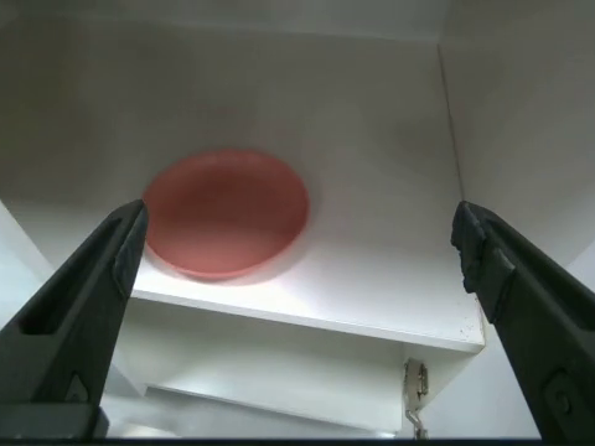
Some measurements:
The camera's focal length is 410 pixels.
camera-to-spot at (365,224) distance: 379 mm
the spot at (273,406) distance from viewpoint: 547 mm
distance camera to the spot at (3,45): 552 mm
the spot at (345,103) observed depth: 472 mm
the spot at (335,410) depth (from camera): 543 mm
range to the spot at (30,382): 64 mm
